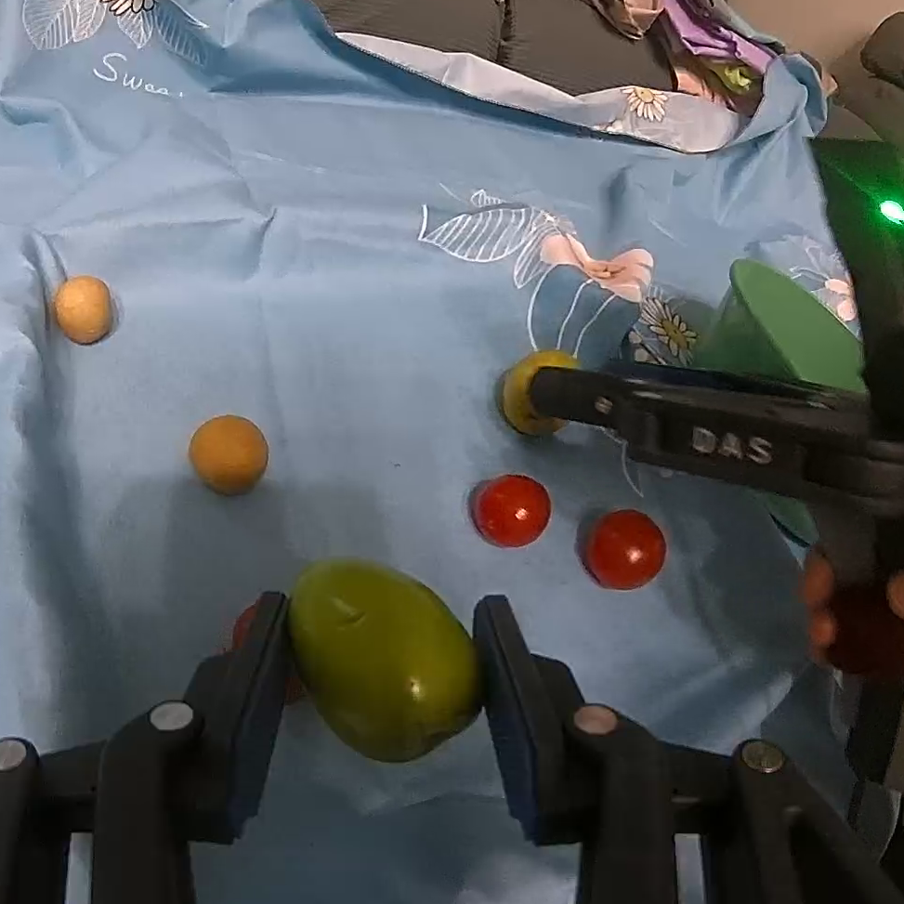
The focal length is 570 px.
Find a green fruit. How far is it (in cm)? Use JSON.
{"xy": [386, 662], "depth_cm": 9.4}
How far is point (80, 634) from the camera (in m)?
0.13
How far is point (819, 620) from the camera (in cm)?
14.1
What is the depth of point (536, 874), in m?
0.13
